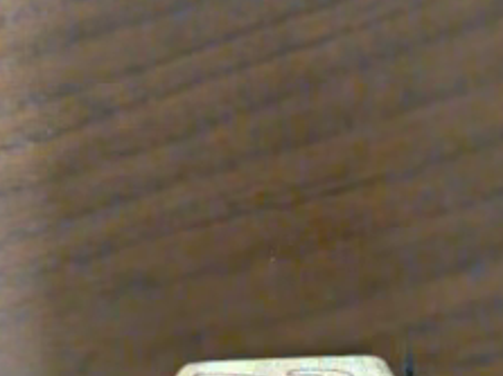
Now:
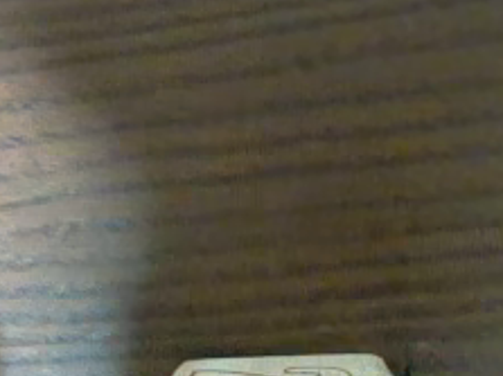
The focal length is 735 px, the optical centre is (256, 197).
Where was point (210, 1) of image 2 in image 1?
out of view
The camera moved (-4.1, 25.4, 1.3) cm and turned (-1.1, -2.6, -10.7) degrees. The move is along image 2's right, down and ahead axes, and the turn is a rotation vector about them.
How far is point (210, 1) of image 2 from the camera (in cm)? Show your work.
In image 1: out of view, so can't triangulate
Estimated depth: about 10.5 cm
